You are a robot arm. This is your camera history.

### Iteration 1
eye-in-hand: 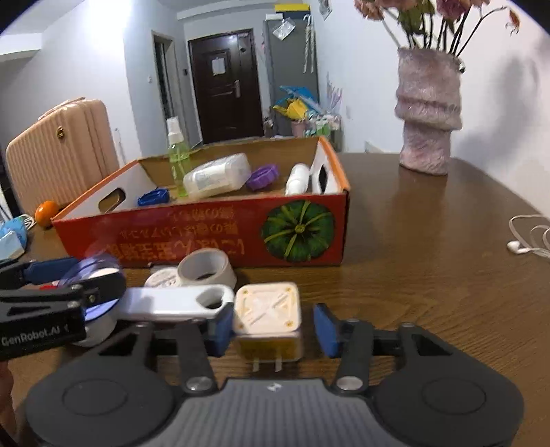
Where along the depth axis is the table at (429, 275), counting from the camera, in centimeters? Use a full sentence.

In this image, the depth of the table at (429, 275) is roughly 20.1 cm.

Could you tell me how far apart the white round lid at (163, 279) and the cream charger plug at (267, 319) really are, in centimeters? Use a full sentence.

Between the white round lid at (163, 279) and the cream charger plug at (267, 319), the distance is 12.2 cm.

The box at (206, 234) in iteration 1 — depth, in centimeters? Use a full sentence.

Measured from the camera, the box at (206, 234) in iteration 1 is 21.1 cm away.


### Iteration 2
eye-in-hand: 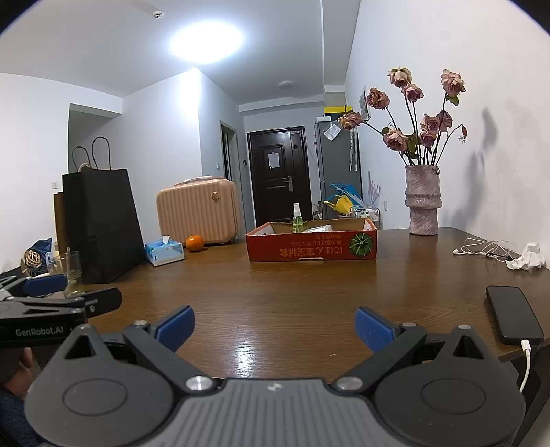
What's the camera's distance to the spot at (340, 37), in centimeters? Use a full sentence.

The camera is separated from the spot at (340, 37) by 203.7 cm.

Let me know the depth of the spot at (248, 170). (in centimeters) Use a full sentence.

The distance between the camera and the spot at (248, 170) comes out to 512.4 cm.

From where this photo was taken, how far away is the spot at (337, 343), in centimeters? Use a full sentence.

From where the picture was taken, the spot at (337, 343) is about 29.0 cm away.


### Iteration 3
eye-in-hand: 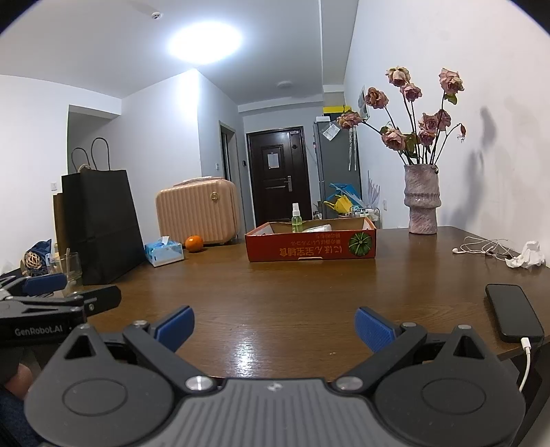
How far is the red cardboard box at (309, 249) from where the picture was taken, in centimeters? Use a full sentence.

The distance from the camera to the red cardboard box at (309, 249) is 62.4 cm.

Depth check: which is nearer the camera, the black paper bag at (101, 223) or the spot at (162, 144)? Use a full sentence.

In the comparison between the black paper bag at (101, 223) and the spot at (162, 144), the closer to the camera is the black paper bag at (101, 223).

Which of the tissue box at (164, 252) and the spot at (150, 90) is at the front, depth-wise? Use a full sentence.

Of the tissue box at (164, 252) and the spot at (150, 90), nearest the camera position is the tissue box at (164, 252).

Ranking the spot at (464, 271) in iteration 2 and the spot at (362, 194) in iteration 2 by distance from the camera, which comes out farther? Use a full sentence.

Of the spot at (464, 271) in iteration 2 and the spot at (362, 194) in iteration 2, the one sitting further away is the spot at (362, 194) in iteration 2.

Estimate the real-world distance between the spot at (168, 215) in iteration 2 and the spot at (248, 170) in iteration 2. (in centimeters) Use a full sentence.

A string stretched from the spot at (168, 215) in iteration 2 to the spot at (248, 170) in iteration 2 would measure 446.0 cm.

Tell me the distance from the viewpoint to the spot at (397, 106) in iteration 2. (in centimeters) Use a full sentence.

The depth of the spot at (397, 106) in iteration 2 is 135.6 cm.

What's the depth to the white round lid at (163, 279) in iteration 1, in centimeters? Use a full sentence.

From where the picture was taken, the white round lid at (163, 279) in iteration 1 is about 21.5 cm away.

